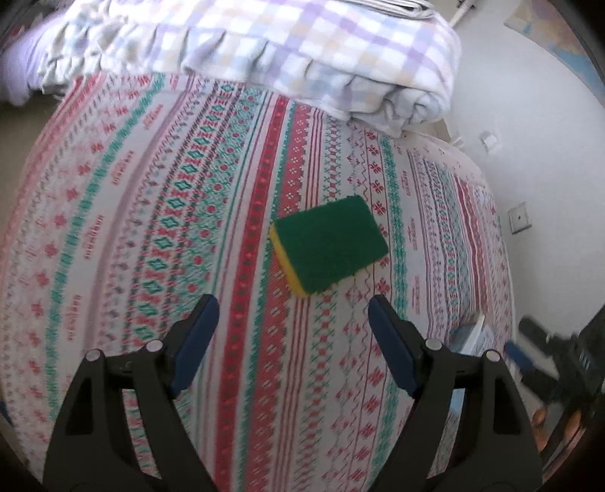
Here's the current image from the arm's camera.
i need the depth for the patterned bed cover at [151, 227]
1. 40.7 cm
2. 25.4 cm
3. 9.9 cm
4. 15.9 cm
4
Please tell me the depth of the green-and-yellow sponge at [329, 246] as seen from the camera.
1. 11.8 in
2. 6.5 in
2
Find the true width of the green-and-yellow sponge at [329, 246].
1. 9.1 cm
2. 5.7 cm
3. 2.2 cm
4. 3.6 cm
2
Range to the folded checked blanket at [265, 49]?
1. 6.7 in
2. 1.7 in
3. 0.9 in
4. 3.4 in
1
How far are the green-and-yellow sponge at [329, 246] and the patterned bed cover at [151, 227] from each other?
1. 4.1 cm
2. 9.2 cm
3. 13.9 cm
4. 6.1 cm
3
